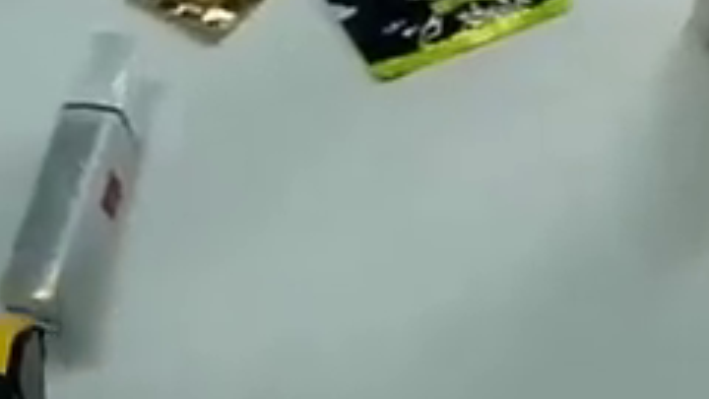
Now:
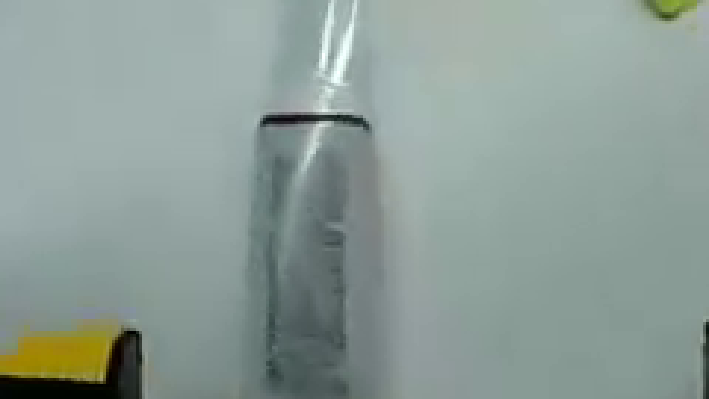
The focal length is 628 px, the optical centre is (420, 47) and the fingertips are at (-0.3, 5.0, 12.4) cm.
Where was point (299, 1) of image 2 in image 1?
[108, 44]
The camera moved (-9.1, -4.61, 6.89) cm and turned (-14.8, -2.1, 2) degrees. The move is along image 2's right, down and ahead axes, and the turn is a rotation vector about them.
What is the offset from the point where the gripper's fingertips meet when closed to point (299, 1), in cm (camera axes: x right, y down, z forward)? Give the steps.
Match in image 1: (108, 44)
Lens distortion: too large to triangulate
Estimated depth ≈ 16.7 cm
Right of the camera = (x - centre x) * depth / focal length = (299 - 420) * 16.7 / 628 = -3.2 cm
Down from the camera = (y - centre y) * depth / focal length = (1 - 47) * 16.7 / 628 = -1.2 cm
From the fingertips = (right, down, depth) - fingertips = (-3.2, -1.2, 16.7) - (-0.3, 5.0, 12.4) = (-2.9, -6.2, 4.3) cm
Between the fingers? no
